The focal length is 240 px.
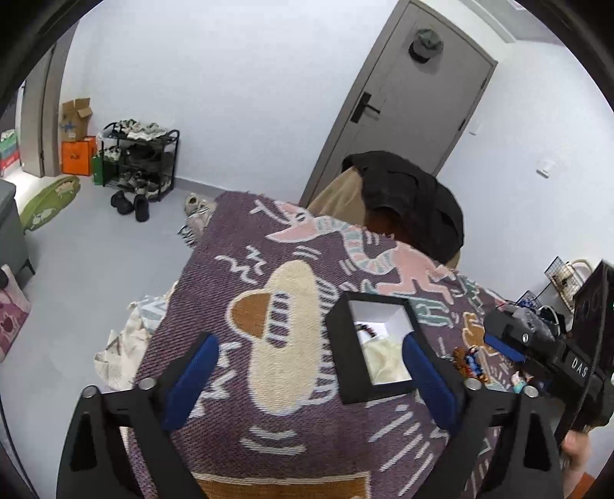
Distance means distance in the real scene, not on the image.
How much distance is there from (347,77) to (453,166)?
0.972 meters

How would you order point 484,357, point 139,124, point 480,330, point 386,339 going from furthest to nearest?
point 139,124, point 480,330, point 484,357, point 386,339

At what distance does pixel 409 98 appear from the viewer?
1187 millimetres

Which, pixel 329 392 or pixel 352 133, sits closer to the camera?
pixel 329 392

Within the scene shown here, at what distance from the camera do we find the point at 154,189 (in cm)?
134.0

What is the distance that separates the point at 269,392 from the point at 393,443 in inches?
6.09

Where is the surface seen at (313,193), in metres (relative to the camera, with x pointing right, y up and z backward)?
(0.036, 0.549, -1.706)

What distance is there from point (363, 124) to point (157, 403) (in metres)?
1.681

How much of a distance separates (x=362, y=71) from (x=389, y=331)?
1549 millimetres

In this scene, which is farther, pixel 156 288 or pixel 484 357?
pixel 156 288

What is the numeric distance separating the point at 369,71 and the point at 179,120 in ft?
4.342

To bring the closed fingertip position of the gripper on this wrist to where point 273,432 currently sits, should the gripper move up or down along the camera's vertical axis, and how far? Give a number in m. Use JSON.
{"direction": "down", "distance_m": 0.115}

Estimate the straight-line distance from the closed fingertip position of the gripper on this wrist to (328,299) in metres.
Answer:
0.200

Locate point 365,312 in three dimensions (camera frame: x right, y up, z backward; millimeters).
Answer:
(73, -59, -298)

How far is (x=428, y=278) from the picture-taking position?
48.9 cm

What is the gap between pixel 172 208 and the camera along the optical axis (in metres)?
1.436

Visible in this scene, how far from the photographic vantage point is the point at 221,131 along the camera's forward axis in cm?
134.8

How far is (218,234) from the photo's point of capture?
0.328 metres

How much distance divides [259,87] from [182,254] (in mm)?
1145

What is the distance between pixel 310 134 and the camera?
55.58 inches

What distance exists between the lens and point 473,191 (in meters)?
1.183

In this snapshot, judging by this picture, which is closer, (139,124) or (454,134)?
(139,124)

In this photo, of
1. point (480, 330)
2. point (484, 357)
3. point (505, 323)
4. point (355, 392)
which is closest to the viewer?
point (505, 323)

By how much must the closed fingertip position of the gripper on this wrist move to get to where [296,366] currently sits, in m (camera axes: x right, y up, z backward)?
(-0.013, -0.072, -0.106)

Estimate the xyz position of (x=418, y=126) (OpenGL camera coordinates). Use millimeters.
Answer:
(774, 992, -1325)

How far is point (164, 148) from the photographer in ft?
4.265

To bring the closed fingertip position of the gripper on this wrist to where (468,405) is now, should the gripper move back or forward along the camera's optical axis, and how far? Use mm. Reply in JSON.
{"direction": "back", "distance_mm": 74}
